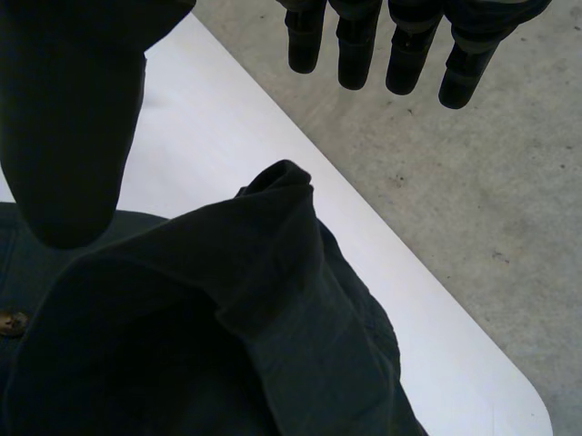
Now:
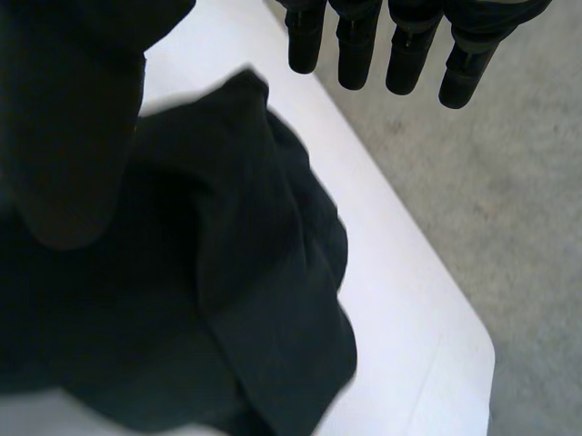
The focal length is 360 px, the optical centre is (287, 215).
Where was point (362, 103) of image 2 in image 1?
[360, 159]
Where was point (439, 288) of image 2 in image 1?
[474, 345]
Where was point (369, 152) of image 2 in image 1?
[374, 208]
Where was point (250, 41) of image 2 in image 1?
[243, 114]
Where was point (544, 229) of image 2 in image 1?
[572, 268]
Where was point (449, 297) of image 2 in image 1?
[486, 353]
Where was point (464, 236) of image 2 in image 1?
[487, 284]
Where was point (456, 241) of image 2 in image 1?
[480, 290]
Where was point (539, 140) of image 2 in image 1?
[548, 179]
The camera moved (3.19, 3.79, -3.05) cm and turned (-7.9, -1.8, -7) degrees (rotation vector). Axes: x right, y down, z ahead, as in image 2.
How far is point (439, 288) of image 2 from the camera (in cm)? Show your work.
In image 1: (474, 345)
Lens distortion: small
Corrected for the turn = (474, 345) rotated by (7.9, 1.8, 7) degrees = (466, 314)
Parallax in x = 466 - 439 = 27 px
Pixels from centre = 466 - 287 = 179 px
Depth = (focal length · move right - pixels from centre · move ahead) / parallax = (360 · 3.19 - 179 · (-3.05)) / 27 = (1148.4 - (-545.95)) / 27 = 1694.35 / 27 = 62.8 cm
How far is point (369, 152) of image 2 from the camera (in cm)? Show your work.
In image 1: (374, 208)
Lens distortion: small
Corrected for the turn = (374, 208) rotated by (7.9, 1.8, 7) degrees = (390, 169)
Parallax in x = 390 - 369 = 21 px
Pixels from centre = 390 - 287 = 103 px
Depth = (focal length · move right - pixels from centre · move ahead) / parallax = (360 · 3.19 - 103 · (-3.05)) / 21 = (1148.4 - (-314.15)) / 21 = 1462.55 / 21 = 69.6 cm
